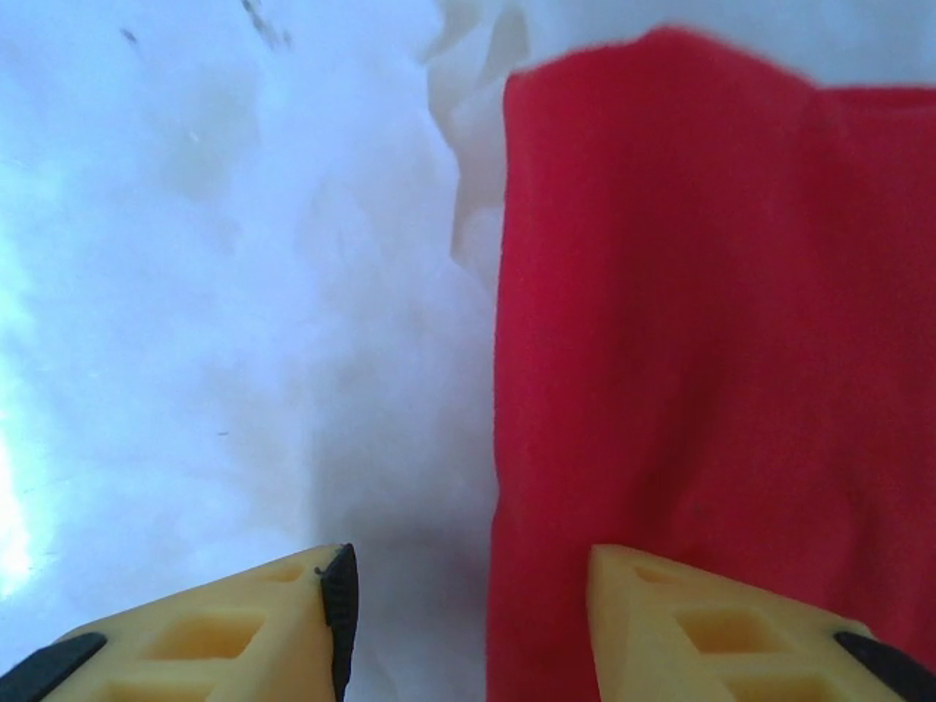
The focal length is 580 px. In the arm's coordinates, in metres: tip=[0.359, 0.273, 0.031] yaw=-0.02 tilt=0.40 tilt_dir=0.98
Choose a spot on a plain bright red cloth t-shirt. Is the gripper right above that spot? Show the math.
Plain bright red cloth t-shirt: at (717, 380)
Where the gripper would land: (446, 521)
Offset right in the picture ≈ 0.050 m
Offset up in the picture ≈ 0.029 m
Picture right, in the arm's axes = (cos(yaw), sin(yaw)) = (cos(-0.02), sin(-0.02)) = (1.000, -0.020)
Picture up, in the arm's axes = (-sin(yaw), cos(yaw)) = (0.020, 1.000)
Move = offset right × picture right + offset up × picture up = 0.050 × (1.000, -0.020) + 0.029 × (0.020, 1.000) = (0.051, 0.028) m
Target = tip + move = (0.359, 0.273) + (0.051, 0.028) = (0.410, 0.301) m
Length of the move = √(0.051² + 0.028²) = 0.058 m
Lined up (within 0.02 m)? 0.058 ≥ 0.02, so no
